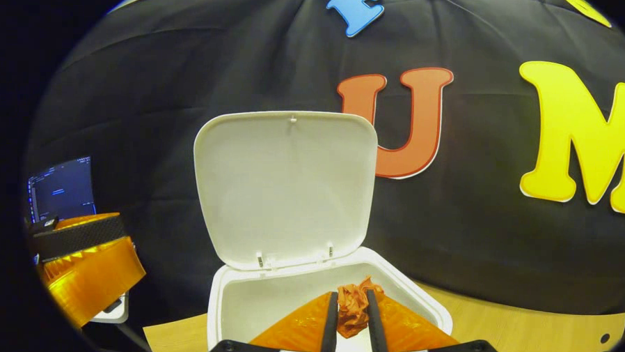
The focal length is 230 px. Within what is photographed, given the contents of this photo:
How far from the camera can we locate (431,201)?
424mm

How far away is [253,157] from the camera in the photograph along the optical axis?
0.695 feet

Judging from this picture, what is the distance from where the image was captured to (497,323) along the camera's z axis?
10.33 inches

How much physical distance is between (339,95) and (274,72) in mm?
322

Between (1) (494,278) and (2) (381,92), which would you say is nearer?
(1) (494,278)

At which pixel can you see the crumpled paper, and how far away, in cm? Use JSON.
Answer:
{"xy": [353, 307], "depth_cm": 11.8}

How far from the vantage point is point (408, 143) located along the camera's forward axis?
465 millimetres

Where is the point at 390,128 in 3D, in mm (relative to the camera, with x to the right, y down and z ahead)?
(182, -133, 502)

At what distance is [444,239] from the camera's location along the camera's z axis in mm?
398

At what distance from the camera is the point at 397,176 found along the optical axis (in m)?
0.491

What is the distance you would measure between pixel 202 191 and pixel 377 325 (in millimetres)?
200

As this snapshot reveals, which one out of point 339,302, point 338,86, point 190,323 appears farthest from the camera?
point 338,86

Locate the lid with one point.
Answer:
(285, 185)

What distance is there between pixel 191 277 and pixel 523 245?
2.930 feet

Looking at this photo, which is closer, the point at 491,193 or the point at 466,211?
the point at 491,193

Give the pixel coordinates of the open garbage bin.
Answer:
(233,300)

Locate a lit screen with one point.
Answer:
[62, 189]

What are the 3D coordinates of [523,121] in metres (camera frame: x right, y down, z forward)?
(0.366, -0.128, 0.253)

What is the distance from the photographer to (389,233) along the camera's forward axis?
51.4 centimetres

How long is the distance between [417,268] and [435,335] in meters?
0.456

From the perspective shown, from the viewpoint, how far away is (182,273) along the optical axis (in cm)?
56.8
